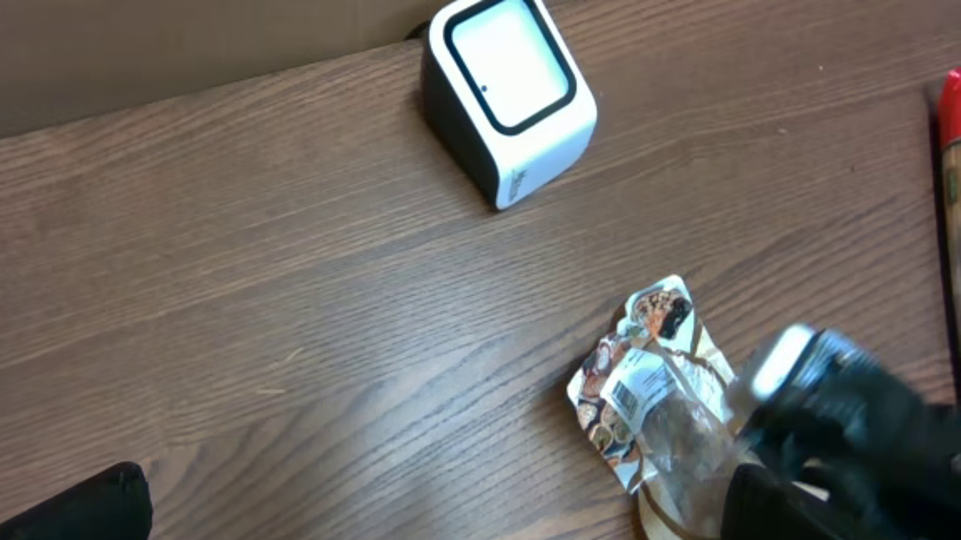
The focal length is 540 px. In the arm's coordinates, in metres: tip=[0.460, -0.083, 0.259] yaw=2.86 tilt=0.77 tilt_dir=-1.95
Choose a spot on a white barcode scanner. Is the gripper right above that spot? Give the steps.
White barcode scanner: pixel (510, 107)
Spot straight below the gripper: (386, 481)
Offset right in the picture ≈ 0.071 m
Offset up in the picture ≈ 0.232 m
Picture right, in the arm's axes = (cos(yaw), sin(yaw)) = (cos(2.86), sin(2.86)) = (-0.961, 0.278)
Picture up, in the arm's axes = (-sin(yaw), cos(yaw)) = (-0.278, -0.961)
Move = offset right · picture right + offset up · picture up = 0.071 · (-0.961, 0.278) + 0.232 · (-0.278, -0.961) = (-0.133, -0.203) m
Target = tip + move = (0.460, -0.083) + (-0.133, -0.203) = (0.327, -0.286) m
Distance to move = √((-0.133)² + (-0.203)²) = 0.243 m
Lined up (within 0.02 m)? 0.243 ≥ 0.02, so no
